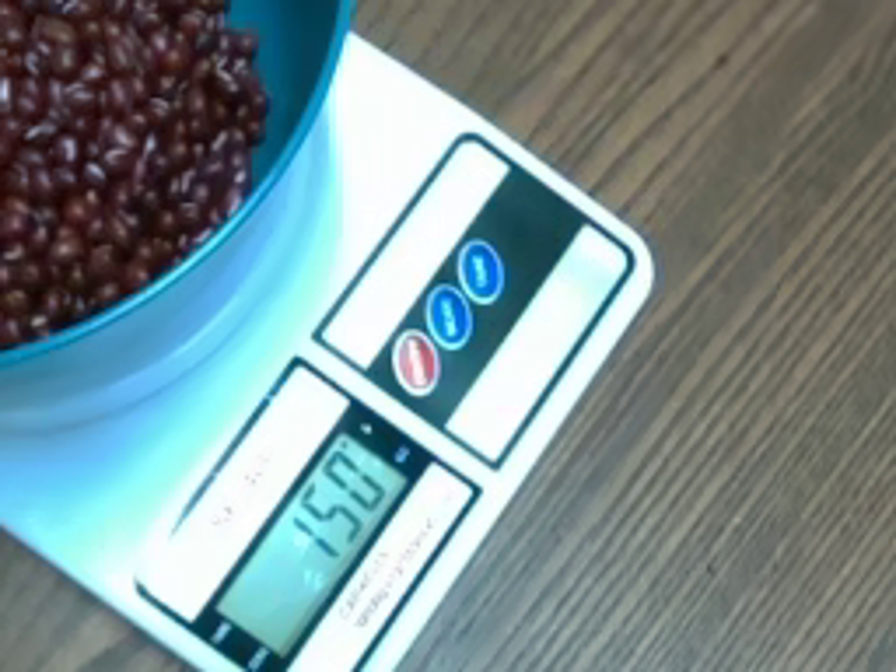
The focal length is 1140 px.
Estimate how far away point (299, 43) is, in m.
0.238
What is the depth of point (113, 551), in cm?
26.4
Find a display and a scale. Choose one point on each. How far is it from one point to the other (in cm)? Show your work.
Display: at (302, 561), depth ≈ 26.8 cm
Scale: at (264, 456), depth ≈ 27.0 cm
Difference in the image plane ≈ 2.6 cm
Depth difference = 27.0 - 26.8 = 0.2 cm
Straight-line distance = √(difference in the image plane² + depth difference²) = √(2.6² + 0.2²) = 2.6 cm
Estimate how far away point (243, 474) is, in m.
0.269
